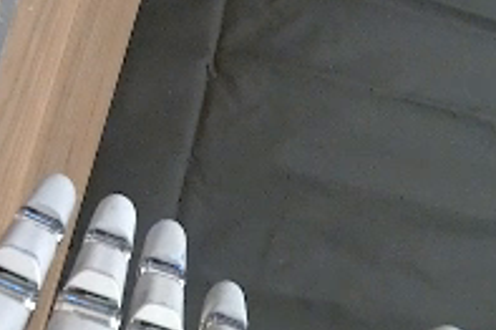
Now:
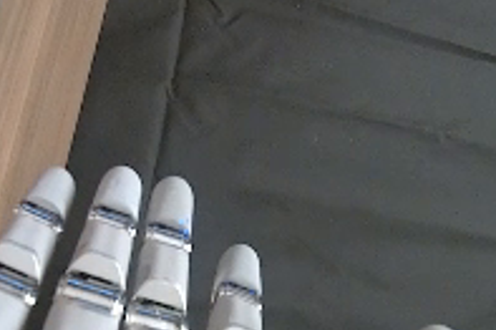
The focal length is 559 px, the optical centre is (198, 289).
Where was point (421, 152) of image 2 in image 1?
[476, 140]
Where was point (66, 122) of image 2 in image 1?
[104, 90]
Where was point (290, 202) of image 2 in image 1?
[334, 188]
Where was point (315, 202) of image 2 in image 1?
[360, 189]
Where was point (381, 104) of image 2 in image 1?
[434, 87]
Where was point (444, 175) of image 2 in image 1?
out of view
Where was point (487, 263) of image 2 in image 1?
out of view
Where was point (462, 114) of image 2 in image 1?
out of view
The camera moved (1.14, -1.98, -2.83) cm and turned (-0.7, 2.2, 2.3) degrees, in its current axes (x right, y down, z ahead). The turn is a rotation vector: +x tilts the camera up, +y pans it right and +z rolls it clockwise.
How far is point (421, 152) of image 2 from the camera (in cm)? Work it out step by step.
In image 1: (476, 140)
Lens distortion: small, but non-square pixels can throw off triangulation
Depth by eye ≈ 57.7 cm
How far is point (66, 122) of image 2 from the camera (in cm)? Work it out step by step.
In image 1: (104, 90)
Lens distortion: small, but non-square pixels can throw off triangulation
Depth by eye ≈ 49.6 cm
